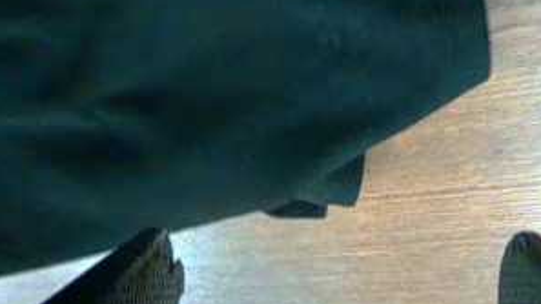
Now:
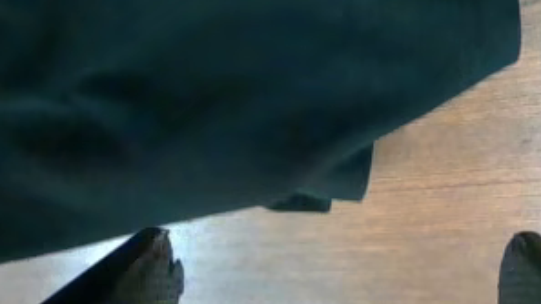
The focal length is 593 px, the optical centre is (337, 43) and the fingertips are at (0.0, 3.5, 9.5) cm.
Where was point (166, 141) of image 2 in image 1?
[179, 151]
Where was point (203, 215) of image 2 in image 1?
[209, 222]
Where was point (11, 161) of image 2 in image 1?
[34, 171]
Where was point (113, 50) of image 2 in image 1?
[137, 72]
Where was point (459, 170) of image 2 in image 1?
[441, 178]
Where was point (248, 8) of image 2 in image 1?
[257, 33]
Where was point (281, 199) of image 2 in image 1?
[282, 205]
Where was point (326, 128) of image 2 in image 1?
[323, 139]
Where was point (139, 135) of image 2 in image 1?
[155, 146]
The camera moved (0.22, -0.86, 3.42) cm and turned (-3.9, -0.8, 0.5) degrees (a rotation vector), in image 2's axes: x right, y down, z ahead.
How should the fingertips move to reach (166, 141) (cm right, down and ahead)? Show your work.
Match in image 1: (179, 151)
Lens distortion: small
With the camera's turn undone = (179, 151) rotated by (3.9, 0.8, -0.5) degrees = (190, 111)
Shift in y = 111 - 141 = -30 px
Pixels from centre = 111 - 43 = 68 px
Depth = (focal length * move down - pixels from centre * move ahead) / shift = (593 * (-0.86) - 68 * 3.42) / (-30) = (-509.98 - 232.56) / (-30) = -742.54 / (-30) = 24.8 cm
Right of the camera = (x - centre x) * depth / focal length = (166 - 337) * 24.8 / 593 = -7.2 cm
Down from the camera = (y - centre y) * depth / focal length = (141 - 43) * 24.8 / 593 = 4.1 cm
Offset = (right, down, depth) - fingertips = (-7.2, 4.1, 24.8) - (0.0, 3.5, 9.5) = (-7.2, 0.6, 15.3) cm
Would the fingertips close on that exact spot? no
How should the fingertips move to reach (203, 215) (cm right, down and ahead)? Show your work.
Match in image 1: (209, 222)
Lens distortion: small
With the camera's turn undone = (209, 222) rotated by (3.9, 0.8, -0.5) degrees = (221, 179)
Shift in y = 179 - 215 = -36 px
Pixels from centre = 179 - 43 = 136 px
Depth = (focal length * move down - pixels from centre * move ahead) / shift = (593 * (-0.86) - 136 * 3.42) / (-36) = (-509.98 - 465.12) / (-36) = -975.1 / (-36) = 27.1 cm
Right of the camera = (x - centre x) * depth / focal length = (203 - 337) * 27.1 / 593 = -6.1 cm
Down from the camera = (y - centre y) * depth / focal length = (215 - 43) * 27.1 / 593 = 7.9 cm
Offset = (right, down, depth) - fingertips = (-6.1, 7.9, 27.1) - (0.0, 3.5, 9.5) = (-6.1, 4.4, 17.6) cm
Would the fingertips close on that exact spot? no
